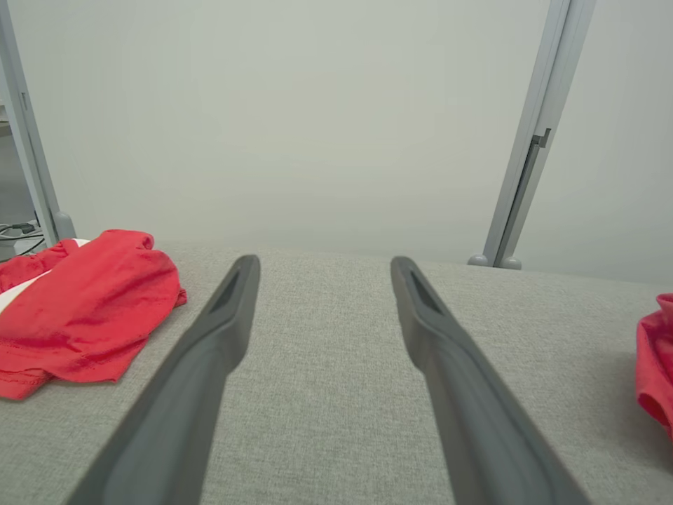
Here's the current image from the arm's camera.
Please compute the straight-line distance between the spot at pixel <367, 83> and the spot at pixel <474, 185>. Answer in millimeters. 274 mm
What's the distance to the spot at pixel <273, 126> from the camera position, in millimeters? 642 mm
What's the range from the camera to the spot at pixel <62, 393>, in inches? 9.0 in
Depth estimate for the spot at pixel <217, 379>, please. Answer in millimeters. 72 mm
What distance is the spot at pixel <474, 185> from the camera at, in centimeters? 65.1 cm
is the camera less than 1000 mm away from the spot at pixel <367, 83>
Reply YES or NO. YES
